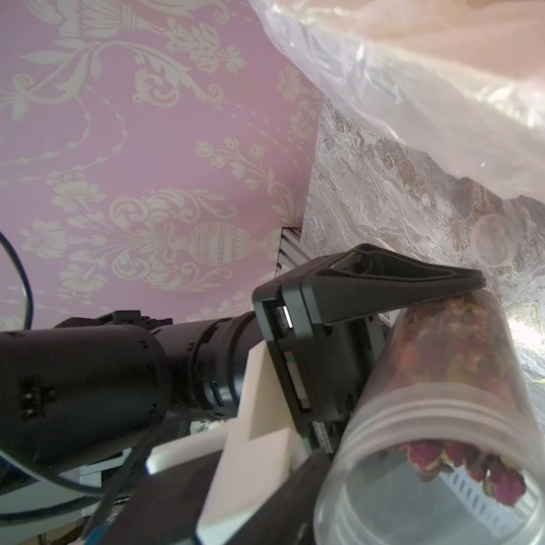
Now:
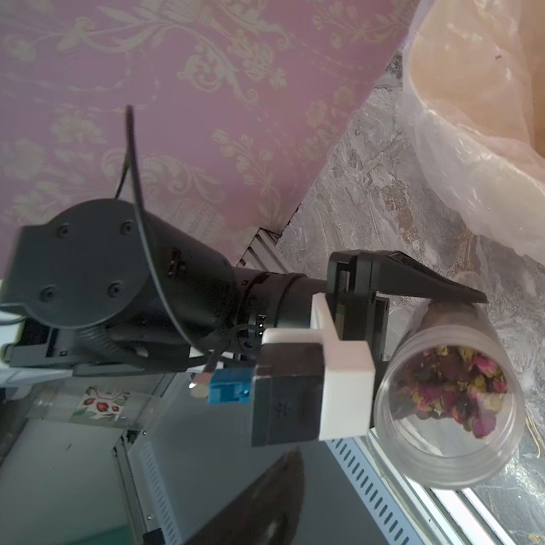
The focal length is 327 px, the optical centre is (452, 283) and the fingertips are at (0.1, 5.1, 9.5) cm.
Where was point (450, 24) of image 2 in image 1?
out of view
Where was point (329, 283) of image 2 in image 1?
[263, 330]
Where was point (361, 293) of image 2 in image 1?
[303, 333]
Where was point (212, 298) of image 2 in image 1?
[137, 389]
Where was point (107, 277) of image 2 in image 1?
out of view
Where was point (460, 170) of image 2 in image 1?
[347, 97]
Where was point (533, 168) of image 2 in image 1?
[443, 37]
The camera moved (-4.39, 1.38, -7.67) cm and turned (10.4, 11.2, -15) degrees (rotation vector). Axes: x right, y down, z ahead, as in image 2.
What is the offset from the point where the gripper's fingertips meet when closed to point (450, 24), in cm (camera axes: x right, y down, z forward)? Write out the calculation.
Same point in image 1: out of view, so can't triangulate
Depth by eye ≈ 20.7 cm
Right of the camera ≈ -0.2 cm
Down from the camera ≈ -15.4 cm
Offset = (right, down, depth) - fingertips = (-0.2, -15.4, 20.7) - (0.1, 5.1, 9.5) = (-0.3, -20.5, 11.2) cm
Between the fingers? no
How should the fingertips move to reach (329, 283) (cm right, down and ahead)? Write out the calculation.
Same point in image 1: (263, 330)
Lens distortion: small
With the camera's turn undone = (263, 330) rotated by (-10.4, -11.2, 15) degrees = (142, 334)
Shift in x = 142 - 329 = -187 px
Pixels from centre = 142 - 452 = -310 px
Depth = (focal length * move right - pixels from centre * move ahead) / shift = (327 * (-4.39) - (-310) * (-7.67)) / (-187) = (-1435.53 - 2377.7) / (-187) = -3813.23 / (-187) = 20.4 cm
Right of the camera = (x - centre x) * depth / focal length = (329 - 452) * 20.4 / 327 = -7.7 cm
Down from the camera = (y - centre y) * depth / focal length = (283 - 283) * 20.4 / 327 = 0.0 cm
Offset = (right, down, depth) - fingertips = (-7.7, 0.0, 20.4) - (0.1, 5.1, 9.5) = (-7.8, -5.1, 10.9) cm
Between the fingers? no
